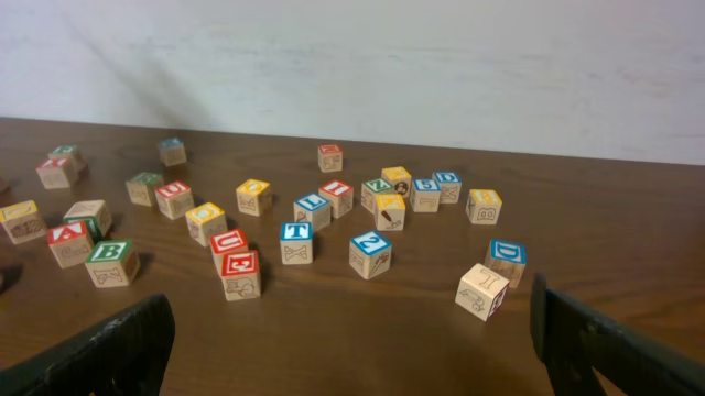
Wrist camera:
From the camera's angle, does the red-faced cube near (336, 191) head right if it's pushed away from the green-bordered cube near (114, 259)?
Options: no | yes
yes
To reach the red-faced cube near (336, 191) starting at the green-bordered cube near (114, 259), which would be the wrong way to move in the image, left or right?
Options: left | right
left
